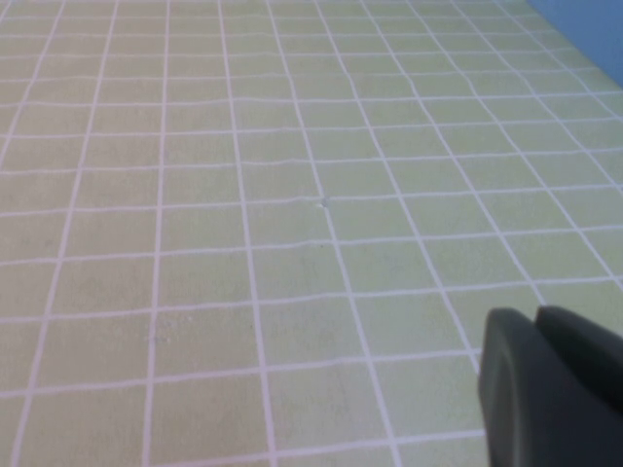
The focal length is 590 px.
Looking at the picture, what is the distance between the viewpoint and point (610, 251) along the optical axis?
0.37 meters

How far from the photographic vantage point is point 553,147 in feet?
1.49

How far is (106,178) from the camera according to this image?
367 millimetres

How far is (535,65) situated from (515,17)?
11.8cm

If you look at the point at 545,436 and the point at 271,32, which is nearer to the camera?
the point at 545,436

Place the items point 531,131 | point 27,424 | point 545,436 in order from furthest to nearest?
point 531,131 > point 27,424 > point 545,436

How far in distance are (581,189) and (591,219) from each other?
0.03 meters

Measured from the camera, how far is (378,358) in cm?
28.8

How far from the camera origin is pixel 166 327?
29.0cm

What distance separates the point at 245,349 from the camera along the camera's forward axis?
0.934 ft

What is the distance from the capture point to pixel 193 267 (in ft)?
1.05

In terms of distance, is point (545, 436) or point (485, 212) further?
point (485, 212)

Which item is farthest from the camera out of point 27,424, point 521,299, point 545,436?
point 521,299

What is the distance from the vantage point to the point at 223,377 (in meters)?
0.27

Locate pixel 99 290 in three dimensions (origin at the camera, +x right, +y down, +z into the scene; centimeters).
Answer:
(-10.7, 2.3, 30.3)

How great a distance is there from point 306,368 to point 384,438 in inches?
1.90

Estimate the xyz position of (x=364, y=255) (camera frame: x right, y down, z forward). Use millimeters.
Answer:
(32, 5, 342)

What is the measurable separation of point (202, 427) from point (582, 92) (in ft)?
1.50

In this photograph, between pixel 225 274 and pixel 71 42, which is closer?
pixel 225 274

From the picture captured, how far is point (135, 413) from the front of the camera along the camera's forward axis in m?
0.26

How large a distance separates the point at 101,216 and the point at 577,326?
29.0cm

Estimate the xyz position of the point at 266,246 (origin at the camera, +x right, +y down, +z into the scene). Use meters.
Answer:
(-0.025, 0.000, 0.338)

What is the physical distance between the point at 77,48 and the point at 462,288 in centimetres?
36.6
